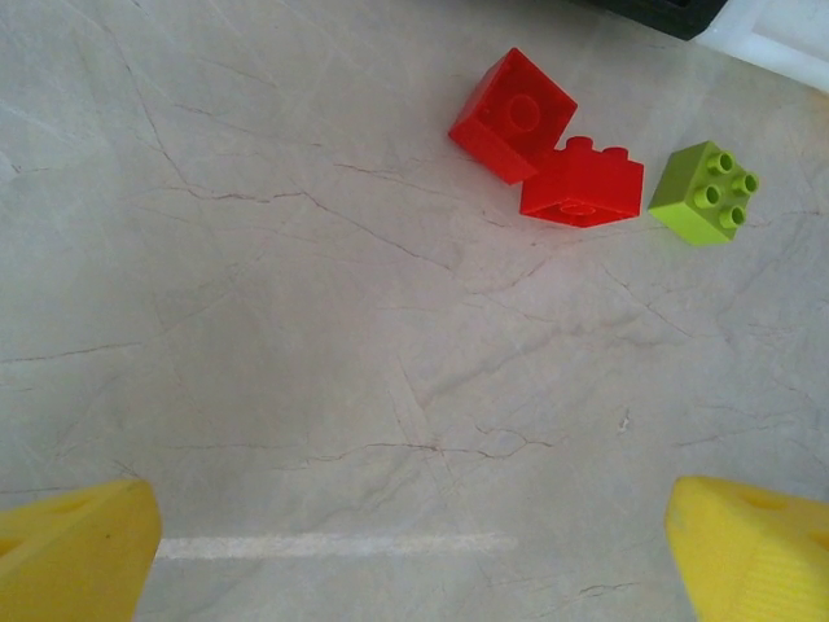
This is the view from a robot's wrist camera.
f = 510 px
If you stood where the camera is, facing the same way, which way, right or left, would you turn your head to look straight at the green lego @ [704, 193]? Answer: right
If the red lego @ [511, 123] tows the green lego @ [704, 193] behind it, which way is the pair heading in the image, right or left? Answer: left
